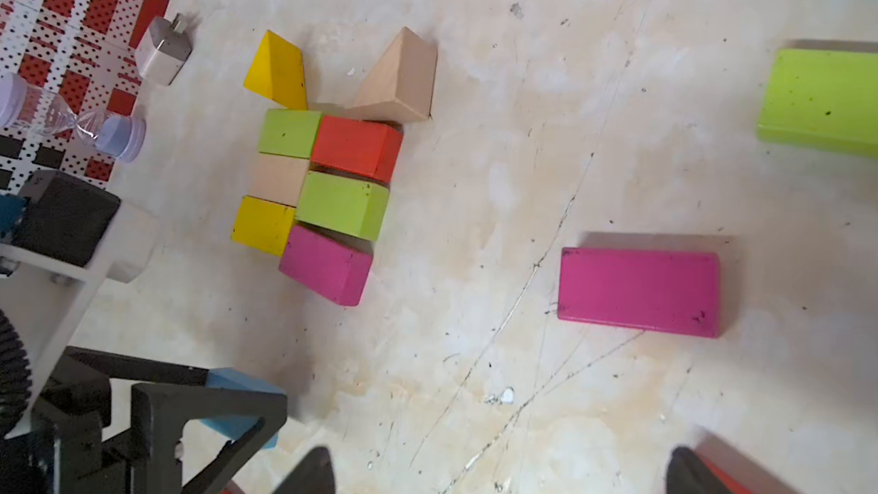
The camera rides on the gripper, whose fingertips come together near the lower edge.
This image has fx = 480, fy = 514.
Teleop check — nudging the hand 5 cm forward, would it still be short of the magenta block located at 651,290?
Yes
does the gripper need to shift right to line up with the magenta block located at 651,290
Yes
